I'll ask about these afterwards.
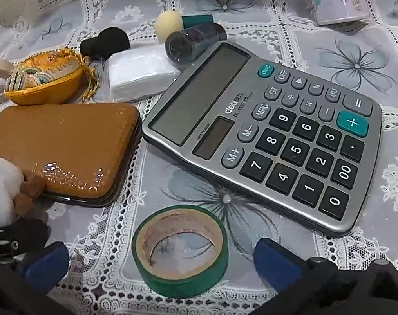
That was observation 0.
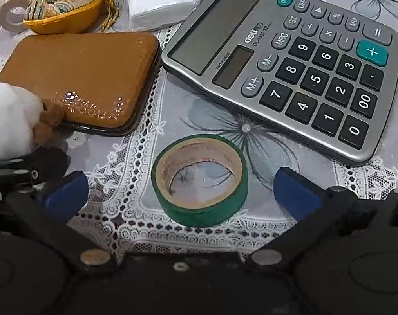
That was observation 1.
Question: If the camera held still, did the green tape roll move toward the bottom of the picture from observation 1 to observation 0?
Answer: yes

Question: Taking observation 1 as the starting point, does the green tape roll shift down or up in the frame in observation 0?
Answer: down

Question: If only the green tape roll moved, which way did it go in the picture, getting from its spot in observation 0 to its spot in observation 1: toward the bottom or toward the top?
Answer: toward the top

